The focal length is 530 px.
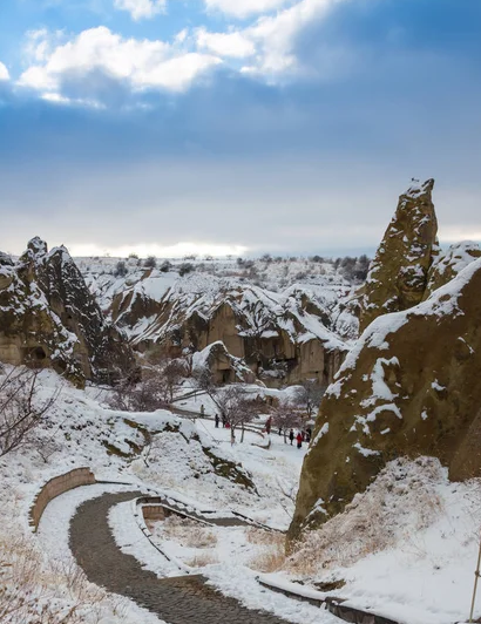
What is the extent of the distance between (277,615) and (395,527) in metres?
2.59

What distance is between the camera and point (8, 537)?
10982 millimetres

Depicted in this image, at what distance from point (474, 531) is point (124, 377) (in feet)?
179

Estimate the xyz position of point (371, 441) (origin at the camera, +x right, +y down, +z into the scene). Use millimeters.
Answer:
(2576, 2560, 10389)

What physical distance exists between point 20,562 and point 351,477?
609cm

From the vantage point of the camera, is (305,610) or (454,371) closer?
(305,610)

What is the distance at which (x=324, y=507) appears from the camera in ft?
34.6

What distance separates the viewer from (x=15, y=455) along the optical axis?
1985cm

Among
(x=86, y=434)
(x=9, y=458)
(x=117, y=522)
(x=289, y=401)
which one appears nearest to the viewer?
(x=117, y=522)

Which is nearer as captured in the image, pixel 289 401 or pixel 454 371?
pixel 454 371

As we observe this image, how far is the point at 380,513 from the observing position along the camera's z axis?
9.19 meters

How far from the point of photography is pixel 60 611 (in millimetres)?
5807

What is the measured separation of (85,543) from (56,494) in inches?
227

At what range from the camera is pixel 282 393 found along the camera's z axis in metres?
58.0

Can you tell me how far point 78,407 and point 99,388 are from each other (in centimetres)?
2330

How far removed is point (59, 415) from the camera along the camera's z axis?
24.8 meters

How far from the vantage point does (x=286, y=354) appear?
256 ft

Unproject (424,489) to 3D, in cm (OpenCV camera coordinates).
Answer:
(318, 308, 913)

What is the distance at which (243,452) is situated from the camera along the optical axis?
33.5m

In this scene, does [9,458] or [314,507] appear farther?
[9,458]

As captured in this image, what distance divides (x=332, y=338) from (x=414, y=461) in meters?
67.1

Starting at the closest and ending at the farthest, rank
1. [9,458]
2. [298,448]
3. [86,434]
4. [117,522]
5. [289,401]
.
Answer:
1. [117,522]
2. [9,458]
3. [86,434]
4. [298,448]
5. [289,401]

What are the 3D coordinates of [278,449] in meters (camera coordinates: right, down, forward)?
(2.78, 10.10, 38.46)
